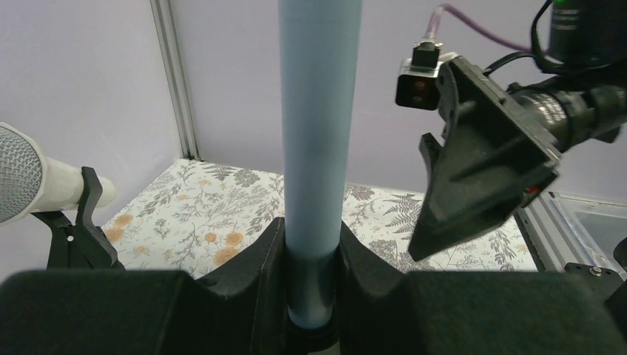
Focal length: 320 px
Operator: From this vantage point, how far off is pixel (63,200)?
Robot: 20.5 centimeters
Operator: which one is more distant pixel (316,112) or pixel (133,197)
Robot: pixel (133,197)
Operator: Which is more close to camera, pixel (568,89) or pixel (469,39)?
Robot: pixel (568,89)
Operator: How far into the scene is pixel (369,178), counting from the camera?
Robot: 72.0 centimeters
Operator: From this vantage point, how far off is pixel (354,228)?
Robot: 55.1 centimeters
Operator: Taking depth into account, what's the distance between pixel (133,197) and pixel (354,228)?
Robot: 42.1 centimeters
